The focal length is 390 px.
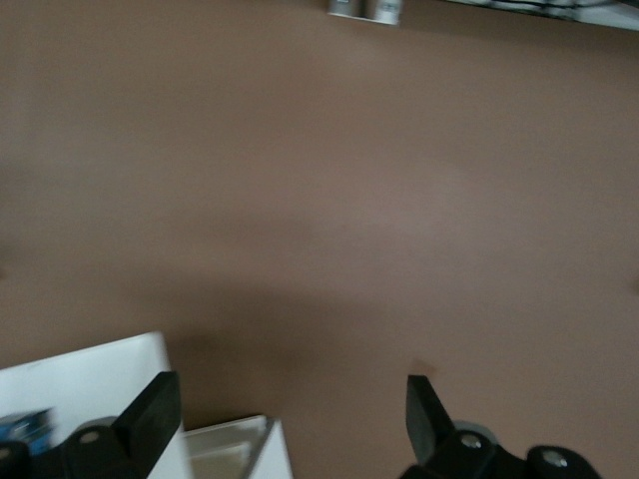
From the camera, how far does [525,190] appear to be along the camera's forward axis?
468 mm

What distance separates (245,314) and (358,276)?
0.494 feet

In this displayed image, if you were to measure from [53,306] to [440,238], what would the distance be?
509mm

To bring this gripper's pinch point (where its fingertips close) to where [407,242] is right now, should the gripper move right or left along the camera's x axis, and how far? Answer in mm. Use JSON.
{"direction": "right", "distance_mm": 116}

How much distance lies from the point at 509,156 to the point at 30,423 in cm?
53.6

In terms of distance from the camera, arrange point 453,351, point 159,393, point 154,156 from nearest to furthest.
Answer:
point 159,393 < point 453,351 < point 154,156

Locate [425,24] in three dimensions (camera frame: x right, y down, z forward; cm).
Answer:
(13.1, -27.3, 48.3)

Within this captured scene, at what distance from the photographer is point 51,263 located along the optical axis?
507mm

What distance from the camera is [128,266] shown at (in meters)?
0.50

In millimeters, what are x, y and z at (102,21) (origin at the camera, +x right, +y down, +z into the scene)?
(-295, -295, 514)

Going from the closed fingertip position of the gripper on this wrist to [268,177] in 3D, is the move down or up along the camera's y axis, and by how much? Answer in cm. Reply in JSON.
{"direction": "up", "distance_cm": 14.1}

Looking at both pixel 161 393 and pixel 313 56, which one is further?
pixel 313 56

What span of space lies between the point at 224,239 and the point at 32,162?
28.5 centimetres

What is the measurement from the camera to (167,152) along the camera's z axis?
50.1 centimetres

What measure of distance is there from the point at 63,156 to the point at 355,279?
0.42 meters

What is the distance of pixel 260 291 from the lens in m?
0.49

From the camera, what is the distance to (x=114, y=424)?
115mm

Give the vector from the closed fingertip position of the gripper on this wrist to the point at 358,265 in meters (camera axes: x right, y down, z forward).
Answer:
(0.056, -0.029, 0.315)

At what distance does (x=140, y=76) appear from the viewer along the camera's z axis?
19.98 inches

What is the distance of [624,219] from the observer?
1.505 ft

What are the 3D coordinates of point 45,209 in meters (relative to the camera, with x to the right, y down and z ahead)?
(-0.369, -0.043, 0.510)

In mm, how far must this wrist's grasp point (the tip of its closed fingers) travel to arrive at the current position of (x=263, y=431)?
364

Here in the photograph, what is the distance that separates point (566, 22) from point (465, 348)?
420mm

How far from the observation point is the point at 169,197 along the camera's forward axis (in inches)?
19.63

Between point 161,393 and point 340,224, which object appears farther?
point 340,224

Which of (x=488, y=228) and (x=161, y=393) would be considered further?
(x=488, y=228)

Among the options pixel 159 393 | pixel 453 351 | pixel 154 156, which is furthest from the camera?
pixel 154 156
